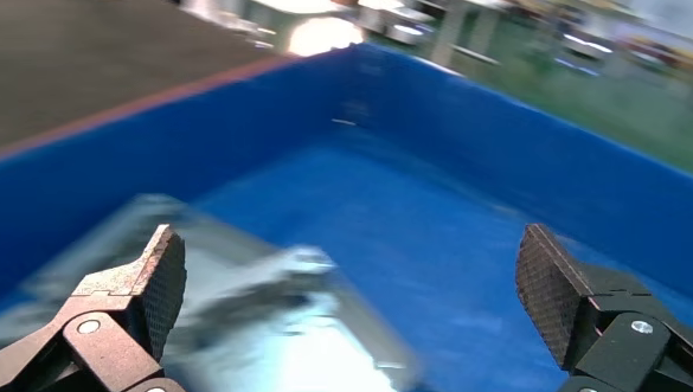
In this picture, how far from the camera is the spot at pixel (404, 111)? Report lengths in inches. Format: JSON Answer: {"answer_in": 16.7}
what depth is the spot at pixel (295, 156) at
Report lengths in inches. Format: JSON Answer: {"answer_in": 16.0}
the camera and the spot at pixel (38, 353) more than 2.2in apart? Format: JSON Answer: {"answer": true}
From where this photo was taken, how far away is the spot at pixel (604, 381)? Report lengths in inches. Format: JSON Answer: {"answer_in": 3.3}
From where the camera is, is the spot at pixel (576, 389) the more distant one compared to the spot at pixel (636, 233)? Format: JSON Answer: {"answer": false}
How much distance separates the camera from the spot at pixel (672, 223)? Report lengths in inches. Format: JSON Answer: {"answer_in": 13.5}
